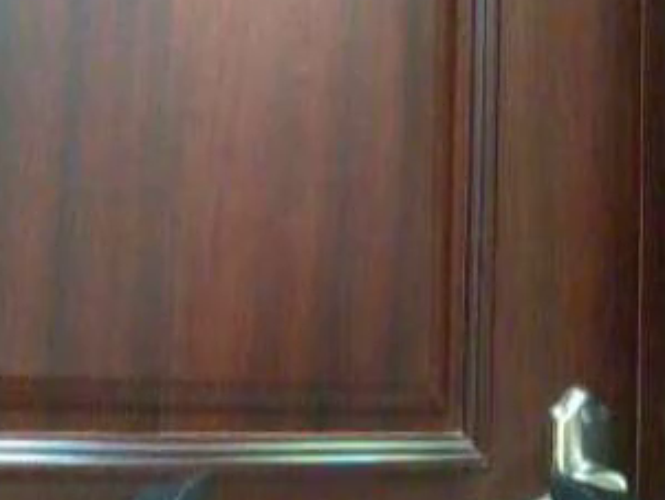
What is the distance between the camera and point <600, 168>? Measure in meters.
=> 0.520 m
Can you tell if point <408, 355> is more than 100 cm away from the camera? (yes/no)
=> No
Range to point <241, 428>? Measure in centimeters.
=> 47.7 cm
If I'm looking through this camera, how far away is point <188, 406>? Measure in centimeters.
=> 47.2 cm
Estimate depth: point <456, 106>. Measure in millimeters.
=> 507 mm
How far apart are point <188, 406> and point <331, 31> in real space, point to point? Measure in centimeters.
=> 21.3 cm
